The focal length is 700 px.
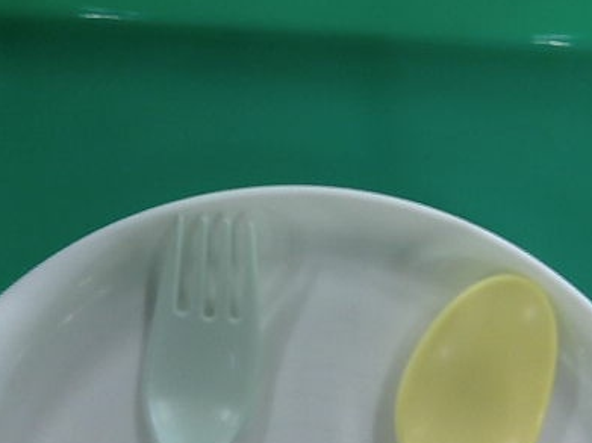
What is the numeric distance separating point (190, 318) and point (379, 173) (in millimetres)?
57

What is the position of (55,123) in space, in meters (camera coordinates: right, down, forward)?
(-0.059, -0.024, 0.176)

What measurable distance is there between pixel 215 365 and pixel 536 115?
98 mm

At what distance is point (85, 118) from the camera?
0.577 ft

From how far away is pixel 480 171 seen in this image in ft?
0.56

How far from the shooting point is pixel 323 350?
0.548ft

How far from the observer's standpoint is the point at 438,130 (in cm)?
17.2

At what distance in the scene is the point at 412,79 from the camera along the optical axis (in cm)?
17.2

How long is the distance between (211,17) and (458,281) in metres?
0.09

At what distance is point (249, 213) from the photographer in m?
0.16

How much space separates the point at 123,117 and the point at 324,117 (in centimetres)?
4.9

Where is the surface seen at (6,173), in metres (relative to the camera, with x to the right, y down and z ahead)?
(-0.071, -0.012, 0.177)

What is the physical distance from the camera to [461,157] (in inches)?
6.75

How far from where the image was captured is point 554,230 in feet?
0.56

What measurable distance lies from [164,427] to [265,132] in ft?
0.24

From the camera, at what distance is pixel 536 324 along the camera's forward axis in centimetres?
15.5

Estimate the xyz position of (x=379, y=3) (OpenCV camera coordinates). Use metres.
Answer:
(0.019, -0.050, 0.160)
